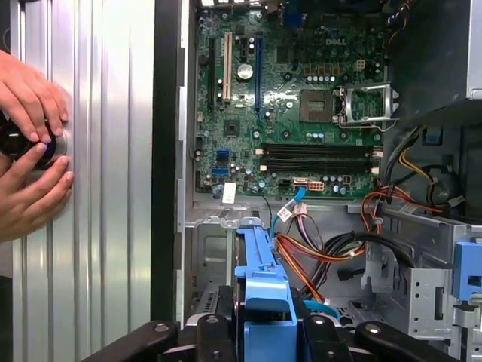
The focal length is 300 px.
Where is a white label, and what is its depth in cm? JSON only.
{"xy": [230, 186], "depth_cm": 34.2}
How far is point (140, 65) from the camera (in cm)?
41.6
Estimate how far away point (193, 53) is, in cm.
38.3
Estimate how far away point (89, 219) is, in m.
0.43
